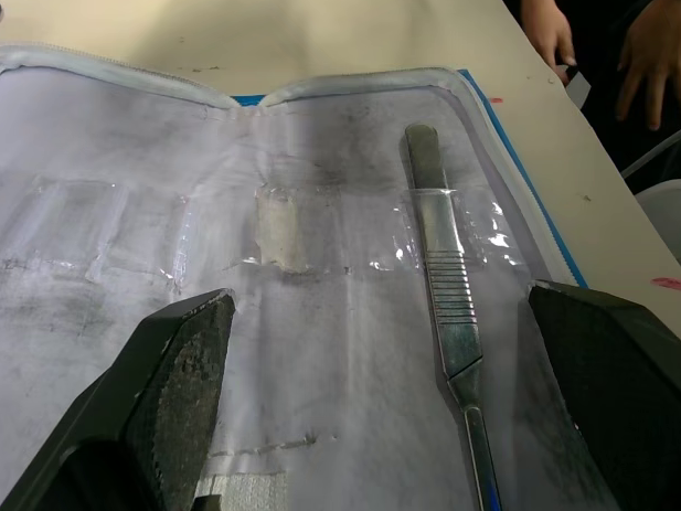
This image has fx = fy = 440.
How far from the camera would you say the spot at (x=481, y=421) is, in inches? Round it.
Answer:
Looks like 3 inches.
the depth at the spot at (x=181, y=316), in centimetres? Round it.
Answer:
About 8 centimetres.
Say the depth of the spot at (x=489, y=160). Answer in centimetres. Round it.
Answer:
Somewhere near 14 centimetres.
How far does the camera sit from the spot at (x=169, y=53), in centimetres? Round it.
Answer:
Approximately 21 centimetres.
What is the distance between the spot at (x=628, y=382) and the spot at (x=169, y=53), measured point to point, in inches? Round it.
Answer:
About 9 inches, straight-line.
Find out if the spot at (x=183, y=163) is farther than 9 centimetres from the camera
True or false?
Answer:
true
